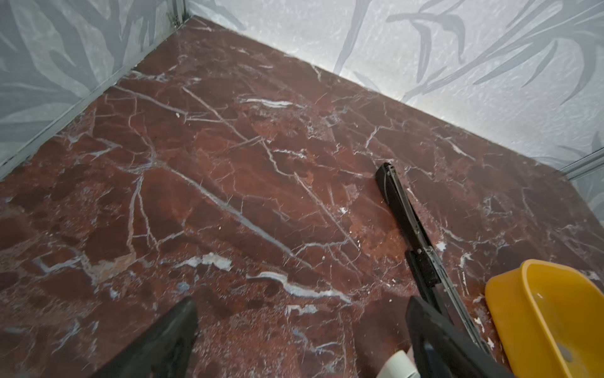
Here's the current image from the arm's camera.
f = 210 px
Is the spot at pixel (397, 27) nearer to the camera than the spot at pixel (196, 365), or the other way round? The spot at pixel (196, 365)
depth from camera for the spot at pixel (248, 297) 223 mm
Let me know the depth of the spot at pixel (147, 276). 206 mm
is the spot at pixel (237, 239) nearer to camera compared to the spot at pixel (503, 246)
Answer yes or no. Yes
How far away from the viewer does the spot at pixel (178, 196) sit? 255 mm
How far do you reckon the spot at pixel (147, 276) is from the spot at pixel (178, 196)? 86 mm
